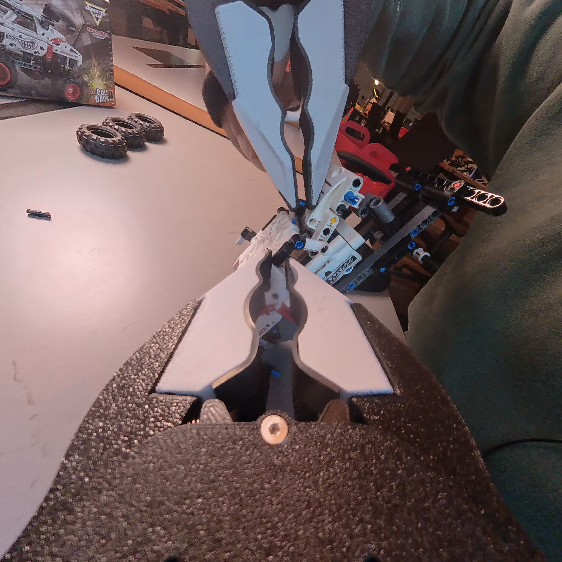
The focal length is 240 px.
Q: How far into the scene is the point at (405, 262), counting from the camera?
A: The depth is 2.160 m.
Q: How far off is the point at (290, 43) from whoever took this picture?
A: 0.129 m or so.
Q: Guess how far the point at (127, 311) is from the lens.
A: 0.198 m.
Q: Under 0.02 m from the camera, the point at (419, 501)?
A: no
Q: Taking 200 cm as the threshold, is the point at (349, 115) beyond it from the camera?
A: yes
